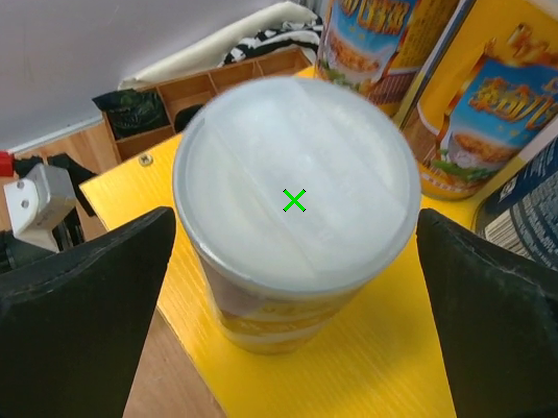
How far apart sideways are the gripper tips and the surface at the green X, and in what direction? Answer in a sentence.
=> To line the gripper up with the surface at the green X, it needs to move 0.2 centimetres to the right.
